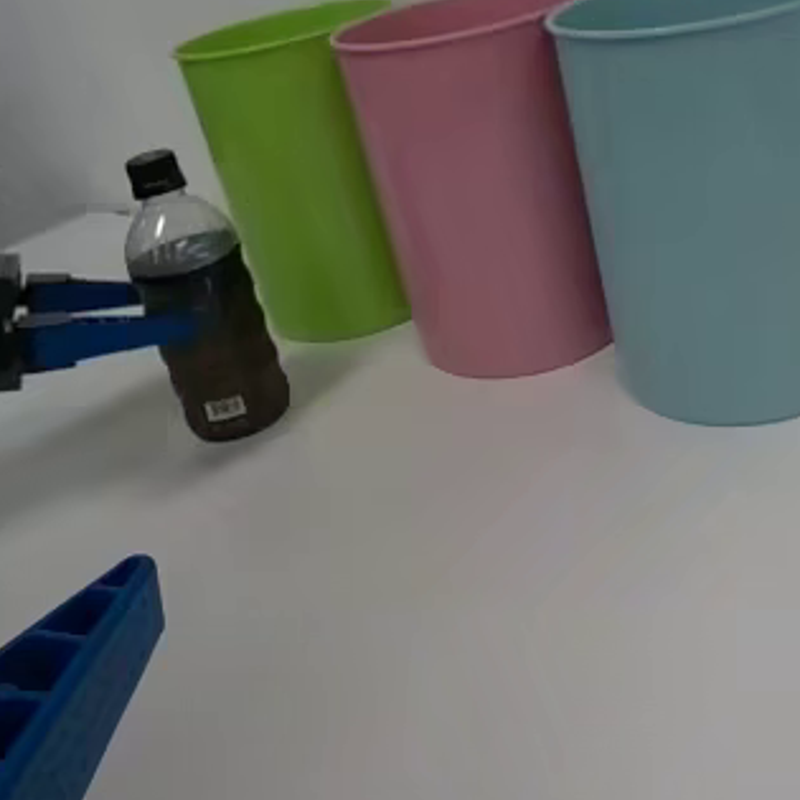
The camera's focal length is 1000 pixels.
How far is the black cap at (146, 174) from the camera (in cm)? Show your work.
True span ≈ 2.7 cm
Opposite edges: (129, 179), (178, 167)
Span in the image = √((178 - 129)² + (179 - 167)²) = 50 px
Distance from the camera = focal length · true span / span in the image = 1000 · 2.7 / 50 = 54.0 cm
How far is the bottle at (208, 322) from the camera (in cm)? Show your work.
True span ≈ 17.6 cm
Opposite edges: (143, 153), (251, 432)
Span in the image = √((251 - 143)² + (432 - 153)²) = 299 px
Distance from the camera = focal length · true span / span in the image = 1000 · 17.6 / 299 = 58.9 cm
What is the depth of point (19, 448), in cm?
65.8
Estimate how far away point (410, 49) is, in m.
0.523
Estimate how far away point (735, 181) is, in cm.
44.7
